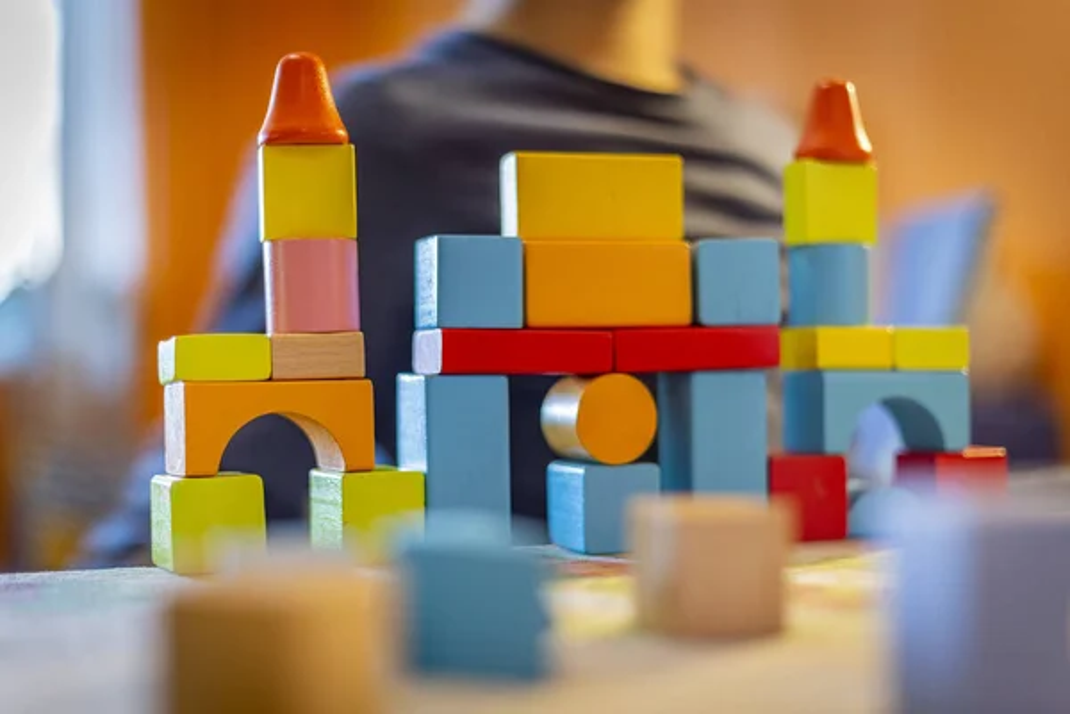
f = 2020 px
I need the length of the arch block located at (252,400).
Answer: around 6.4cm
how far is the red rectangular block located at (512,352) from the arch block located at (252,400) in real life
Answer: Somewhere around 8.4cm.
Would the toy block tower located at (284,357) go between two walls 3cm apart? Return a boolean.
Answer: false
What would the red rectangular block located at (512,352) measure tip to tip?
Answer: Looks like 6.3cm.
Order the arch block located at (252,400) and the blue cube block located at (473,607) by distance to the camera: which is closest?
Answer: Closer: the blue cube block
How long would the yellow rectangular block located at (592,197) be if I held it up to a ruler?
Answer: I make the yellow rectangular block located at (592,197) about 5.9cm.
